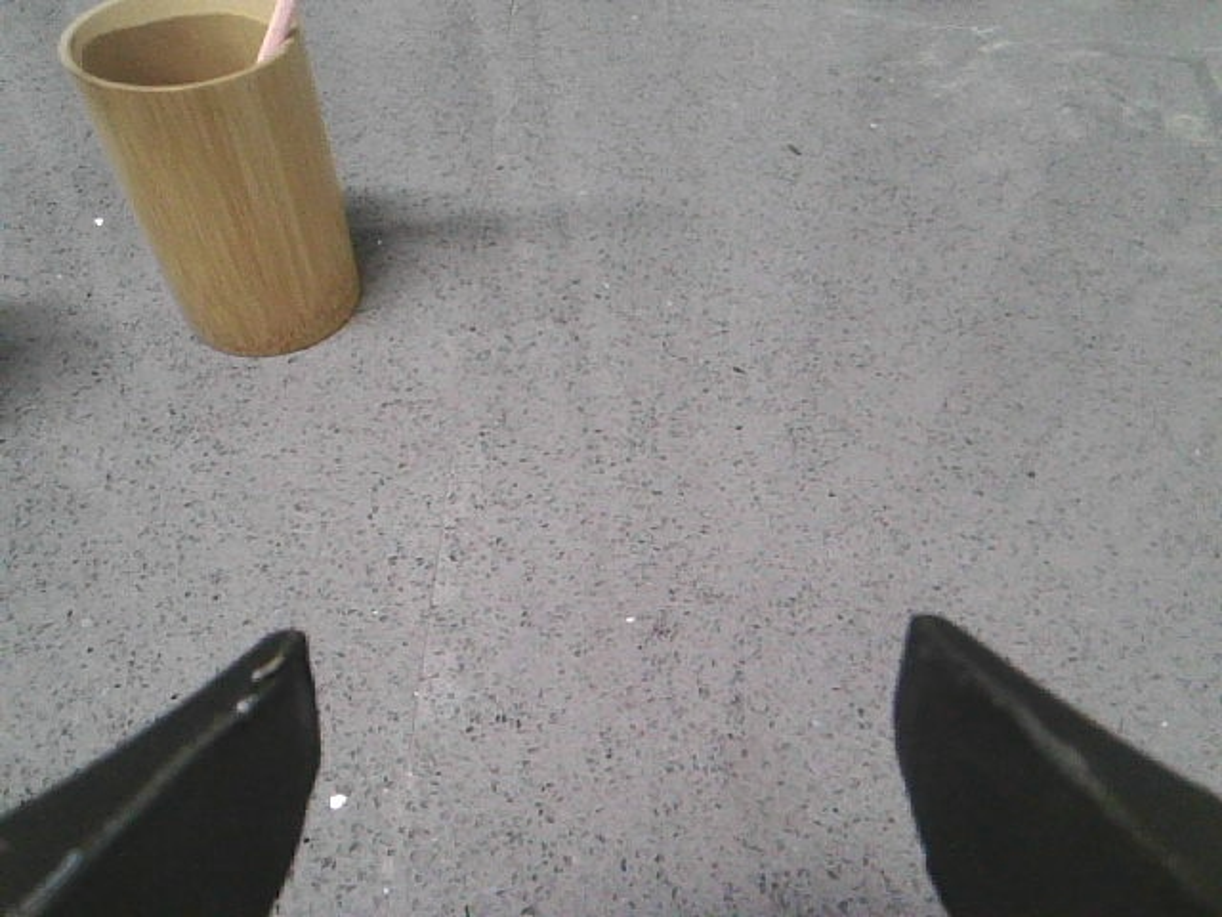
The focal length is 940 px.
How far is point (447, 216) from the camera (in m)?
0.483
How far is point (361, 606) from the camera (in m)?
0.339
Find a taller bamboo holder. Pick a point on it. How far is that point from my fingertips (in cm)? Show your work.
Where the fingertips would meet: pixel (628, 694), depth ≈ 11.7 cm
Taller bamboo holder: pixel (214, 138), depth ≈ 32.9 cm
Ahead = object depth - fingertip depth = 32.9 - 11.7 = 21.2 cm
Right of the fingertips ≈ -13.8 cm
Down from the fingertips ≈ -13.5 cm
Total distance = √(ahead² + right² + down²) = √(21.2² + (-13.8)² + (-13.5)²) = 28.7 cm
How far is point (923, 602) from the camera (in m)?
0.344
